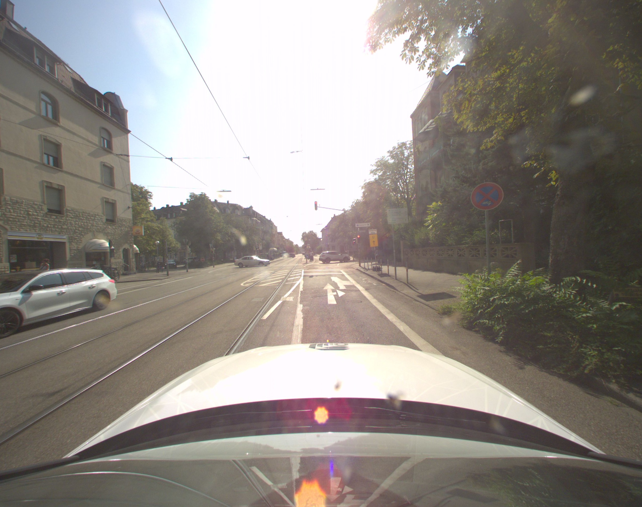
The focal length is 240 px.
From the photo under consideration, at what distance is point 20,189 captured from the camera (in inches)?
621

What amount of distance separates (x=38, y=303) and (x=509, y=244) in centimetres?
1465

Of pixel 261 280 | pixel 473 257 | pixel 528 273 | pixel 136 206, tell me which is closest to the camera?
pixel 528 273

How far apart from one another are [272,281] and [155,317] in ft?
23.6

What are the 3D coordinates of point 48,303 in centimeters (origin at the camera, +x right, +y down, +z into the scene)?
(-725, 132, 628)

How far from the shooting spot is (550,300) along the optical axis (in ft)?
11.7

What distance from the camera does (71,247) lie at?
19004 mm

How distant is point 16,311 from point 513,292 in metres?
10.5

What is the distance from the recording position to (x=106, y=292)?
322 inches

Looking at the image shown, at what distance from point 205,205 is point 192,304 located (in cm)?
4018

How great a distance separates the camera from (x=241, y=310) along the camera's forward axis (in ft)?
21.8

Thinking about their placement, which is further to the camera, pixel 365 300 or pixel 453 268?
pixel 453 268

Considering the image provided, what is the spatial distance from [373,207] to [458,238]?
1855 centimetres

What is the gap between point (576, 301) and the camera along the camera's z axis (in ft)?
11.0

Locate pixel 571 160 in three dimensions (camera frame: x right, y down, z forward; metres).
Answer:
(3.92, -1.44, 3.83)

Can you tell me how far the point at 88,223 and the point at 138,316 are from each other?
2133 centimetres

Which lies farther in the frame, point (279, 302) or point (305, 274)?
point (305, 274)

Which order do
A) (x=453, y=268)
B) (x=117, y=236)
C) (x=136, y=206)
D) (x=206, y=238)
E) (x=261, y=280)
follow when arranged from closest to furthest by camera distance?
(x=453, y=268) < (x=261, y=280) < (x=117, y=236) < (x=136, y=206) < (x=206, y=238)

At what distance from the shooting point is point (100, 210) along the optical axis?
21903 millimetres

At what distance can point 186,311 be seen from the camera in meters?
6.79

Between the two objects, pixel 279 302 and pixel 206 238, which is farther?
pixel 206 238

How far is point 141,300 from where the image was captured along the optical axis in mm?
9492

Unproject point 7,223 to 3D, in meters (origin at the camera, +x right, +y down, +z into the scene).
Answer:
(-19.76, -1.75, 14.95)
